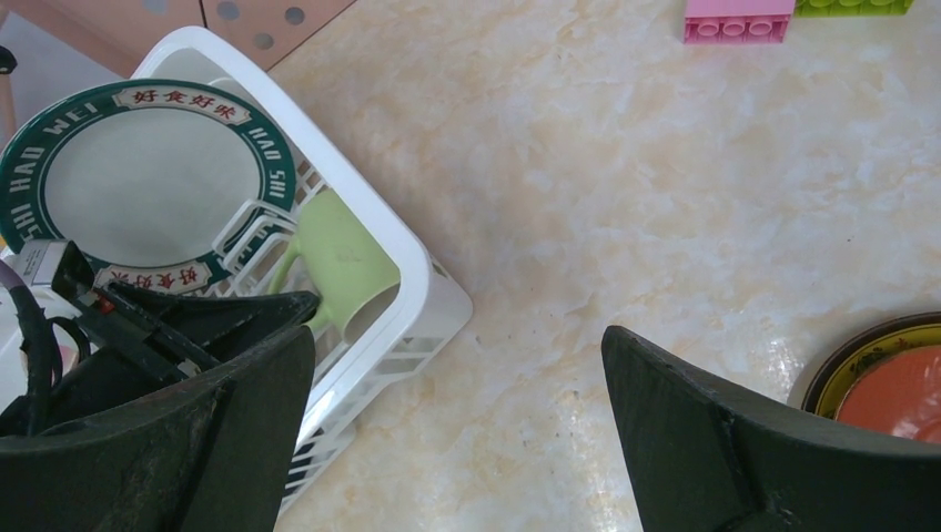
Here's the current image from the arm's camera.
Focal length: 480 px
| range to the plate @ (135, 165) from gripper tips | 33.4 cm |
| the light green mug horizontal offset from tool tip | 7.4 cm left |
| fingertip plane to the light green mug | 12.4 cm |
